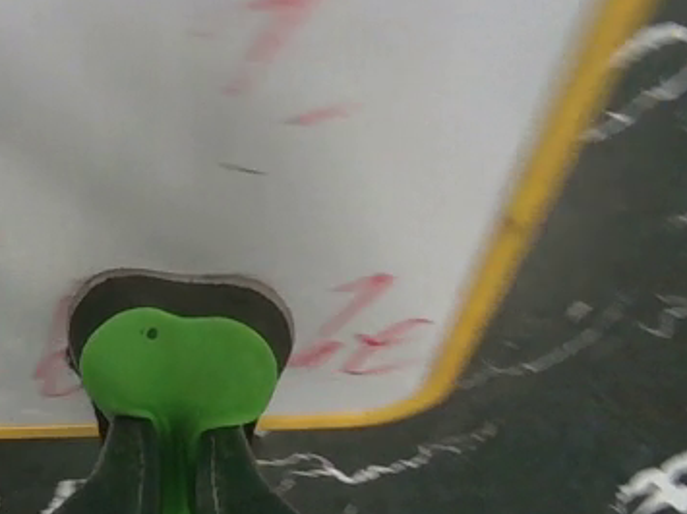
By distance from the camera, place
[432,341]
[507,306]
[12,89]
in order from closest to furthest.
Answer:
[12,89] → [432,341] → [507,306]

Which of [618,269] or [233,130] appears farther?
[618,269]

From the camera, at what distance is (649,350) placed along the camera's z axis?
20.8cm

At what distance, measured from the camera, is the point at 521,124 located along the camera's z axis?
0.399 ft

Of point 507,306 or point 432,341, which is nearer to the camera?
point 432,341

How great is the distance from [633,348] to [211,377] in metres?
0.119

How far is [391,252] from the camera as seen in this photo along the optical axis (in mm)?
140

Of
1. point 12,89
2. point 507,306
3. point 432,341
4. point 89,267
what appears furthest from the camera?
point 507,306

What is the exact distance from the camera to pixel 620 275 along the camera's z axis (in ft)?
0.662

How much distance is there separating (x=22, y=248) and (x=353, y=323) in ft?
0.197

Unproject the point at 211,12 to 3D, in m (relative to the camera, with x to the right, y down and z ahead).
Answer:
(-0.016, -0.029, 0.102)

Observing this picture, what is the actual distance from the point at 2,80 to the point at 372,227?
0.060 m

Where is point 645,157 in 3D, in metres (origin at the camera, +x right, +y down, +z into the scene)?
(0.063, -0.021, 0.195)

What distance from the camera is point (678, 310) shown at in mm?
207

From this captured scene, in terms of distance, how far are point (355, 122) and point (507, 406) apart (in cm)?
11.1

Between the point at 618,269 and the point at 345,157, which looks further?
the point at 618,269

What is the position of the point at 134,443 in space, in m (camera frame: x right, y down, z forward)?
(-0.030, 0.027, 0.116)

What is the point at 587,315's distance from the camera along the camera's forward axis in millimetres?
204

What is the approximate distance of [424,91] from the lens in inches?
4.55

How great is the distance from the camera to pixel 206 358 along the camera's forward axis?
0.410 ft

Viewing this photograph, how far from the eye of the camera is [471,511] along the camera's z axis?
215 mm

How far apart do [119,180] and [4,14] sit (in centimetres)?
3.0
